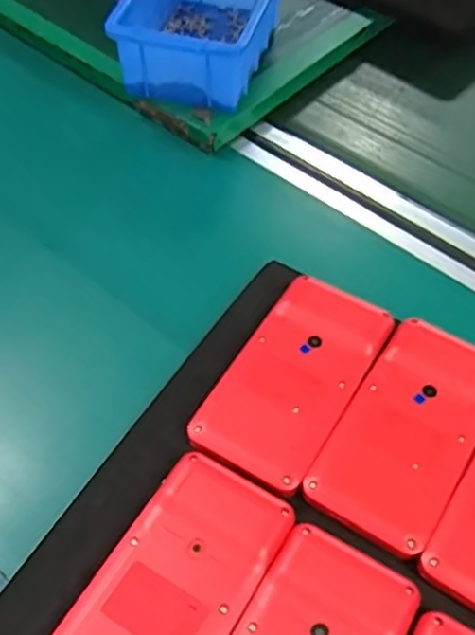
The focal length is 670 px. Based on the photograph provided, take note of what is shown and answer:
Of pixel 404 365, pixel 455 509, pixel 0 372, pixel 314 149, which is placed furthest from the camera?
pixel 0 372

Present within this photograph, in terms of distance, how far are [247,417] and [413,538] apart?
96 mm

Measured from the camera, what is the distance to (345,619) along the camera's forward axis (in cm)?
27.3

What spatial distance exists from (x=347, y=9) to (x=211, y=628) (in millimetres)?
511

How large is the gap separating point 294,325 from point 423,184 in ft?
0.63

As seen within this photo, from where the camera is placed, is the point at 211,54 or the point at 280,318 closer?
the point at 280,318

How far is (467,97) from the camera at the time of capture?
0.55 meters

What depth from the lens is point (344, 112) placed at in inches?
20.82

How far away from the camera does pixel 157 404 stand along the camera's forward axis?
352 mm

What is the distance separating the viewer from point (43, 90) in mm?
537

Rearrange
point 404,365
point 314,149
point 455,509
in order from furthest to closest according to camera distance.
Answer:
point 314,149, point 404,365, point 455,509

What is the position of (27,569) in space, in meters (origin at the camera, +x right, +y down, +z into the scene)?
(-0.097, 0.116, 0.302)

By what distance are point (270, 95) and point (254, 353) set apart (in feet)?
0.81

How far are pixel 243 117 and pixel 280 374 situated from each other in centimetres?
23.4

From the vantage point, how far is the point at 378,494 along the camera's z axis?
1.018 ft

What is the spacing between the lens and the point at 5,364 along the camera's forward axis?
24.31 inches

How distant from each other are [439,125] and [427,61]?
2.88 inches

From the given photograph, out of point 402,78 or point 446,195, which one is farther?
point 402,78

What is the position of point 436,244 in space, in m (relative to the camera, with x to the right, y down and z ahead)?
(0.136, -0.050, 0.462)

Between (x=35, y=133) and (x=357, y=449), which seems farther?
(x=35, y=133)

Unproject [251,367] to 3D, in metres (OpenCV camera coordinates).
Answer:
(0.007, 0.026, 0.349)

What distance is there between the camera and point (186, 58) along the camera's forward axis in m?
0.47

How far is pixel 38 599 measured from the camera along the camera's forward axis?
0.971ft
